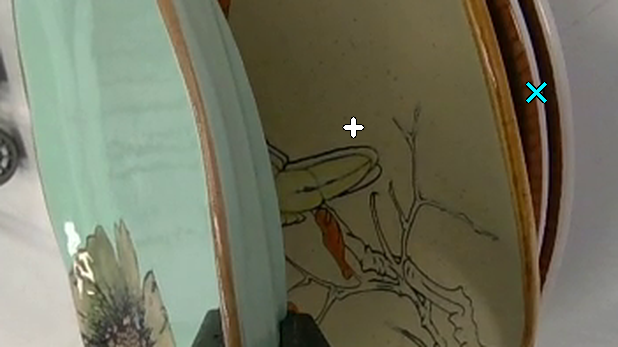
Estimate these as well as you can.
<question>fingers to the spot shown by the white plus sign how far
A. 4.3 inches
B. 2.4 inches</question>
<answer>B. 2.4 inches</answer>
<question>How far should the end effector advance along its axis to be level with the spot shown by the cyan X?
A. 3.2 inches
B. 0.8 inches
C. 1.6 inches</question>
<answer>B. 0.8 inches</answer>
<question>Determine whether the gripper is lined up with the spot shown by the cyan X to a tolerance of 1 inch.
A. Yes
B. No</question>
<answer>B. No</answer>
